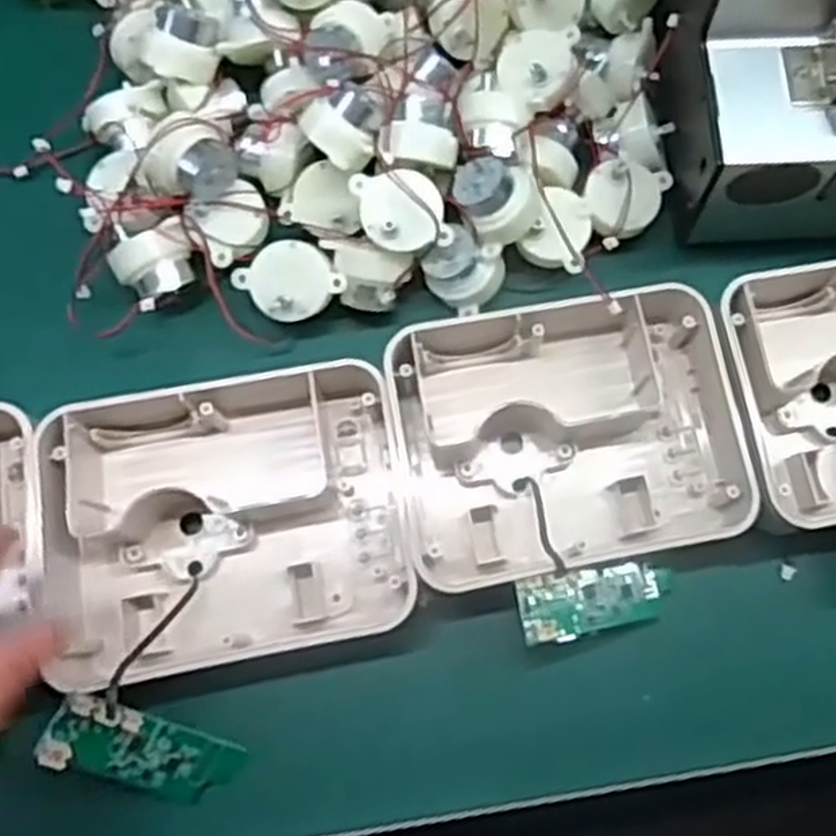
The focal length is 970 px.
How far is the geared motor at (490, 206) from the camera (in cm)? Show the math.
Edge pixels: (495, 157), (495, 245)
Real size ≈ 3.5 cm
Size in the image = 245 - 157 = 88 px
Distance = focal length · real size / size in the image = 970 · 3.5 / 88 = 38.6 cm
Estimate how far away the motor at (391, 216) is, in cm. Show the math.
Edge pixels: (358, 211), (444, 211)
Real size ≈ 3.4 cm
Size in the image = 444 - 358 = 86 px
Distance = focal length · real size / size in the image = 970 · 3.4 / 86 = 38.3 cm
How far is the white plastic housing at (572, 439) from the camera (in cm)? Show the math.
Edge pixels: (400, 458), (733, 395)
Real size ≈ 13.2 cm
Size in the image = √((733 - 400)² + (458 - 395)²) = 339 px
Distance = focal length · real size / size in the image = 970 · 13.2 / 339 = 37.8 cm
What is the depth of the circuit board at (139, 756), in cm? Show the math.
Edge pixels: (44, 726), (236, 772)
Real size ≈ 6.8 cm
Size in the image = √((236 - 44)² + (772 - 726)²) = 197 px
Distance = focal length · real size / size in the image = 970 · 6.8 / 197 = 33.5 cm
